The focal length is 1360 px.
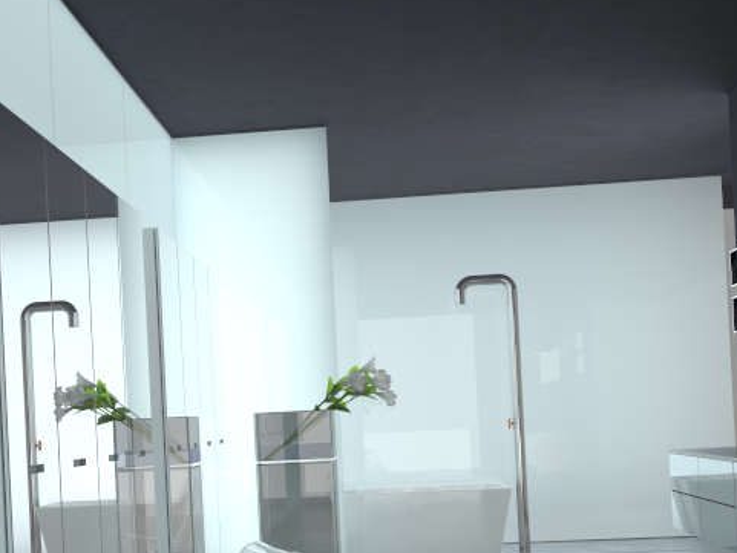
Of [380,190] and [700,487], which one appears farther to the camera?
[380,190]

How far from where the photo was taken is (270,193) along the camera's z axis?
11084 millimetres

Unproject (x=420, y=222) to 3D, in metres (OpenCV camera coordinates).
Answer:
(0.55, -0.57, 14.91)

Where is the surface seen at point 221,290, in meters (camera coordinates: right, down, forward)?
(-1.19, 0.11, 11.01)

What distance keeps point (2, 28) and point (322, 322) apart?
514cm

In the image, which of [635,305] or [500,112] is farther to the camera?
[635,305]

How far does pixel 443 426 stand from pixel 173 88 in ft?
20.5

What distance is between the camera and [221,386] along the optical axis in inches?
405

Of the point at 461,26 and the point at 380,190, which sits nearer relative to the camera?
the point at 461,26

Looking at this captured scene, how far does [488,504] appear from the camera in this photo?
1342 cm

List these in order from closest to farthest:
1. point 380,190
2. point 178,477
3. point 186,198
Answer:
point 178,477 < point 186,198 < point 380,190

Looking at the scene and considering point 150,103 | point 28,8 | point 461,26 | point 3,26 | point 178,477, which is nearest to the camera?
point 3,26

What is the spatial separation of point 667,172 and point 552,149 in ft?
7.21

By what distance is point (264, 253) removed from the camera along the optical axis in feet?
36.2

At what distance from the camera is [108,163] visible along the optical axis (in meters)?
8.48

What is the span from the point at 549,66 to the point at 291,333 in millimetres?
2894

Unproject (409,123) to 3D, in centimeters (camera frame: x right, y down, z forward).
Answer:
(32, -123, 1130)

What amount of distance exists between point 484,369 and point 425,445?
102 cm

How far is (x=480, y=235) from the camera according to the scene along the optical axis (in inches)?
586

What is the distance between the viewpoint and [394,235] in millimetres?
14897

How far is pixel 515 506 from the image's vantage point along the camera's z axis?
47.8 ft

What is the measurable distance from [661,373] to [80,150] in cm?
860

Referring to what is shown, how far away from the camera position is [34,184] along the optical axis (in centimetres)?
506
